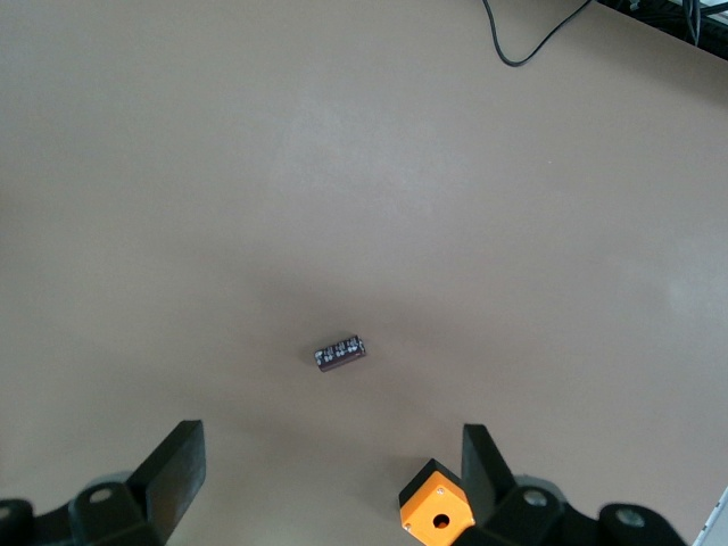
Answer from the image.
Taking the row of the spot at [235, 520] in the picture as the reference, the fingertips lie above it.
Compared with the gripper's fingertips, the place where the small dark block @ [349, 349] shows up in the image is higher.
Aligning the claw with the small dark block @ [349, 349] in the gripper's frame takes 1 centimeter left and 8 centimeters down.
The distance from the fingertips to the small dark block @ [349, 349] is 41 centimeters.
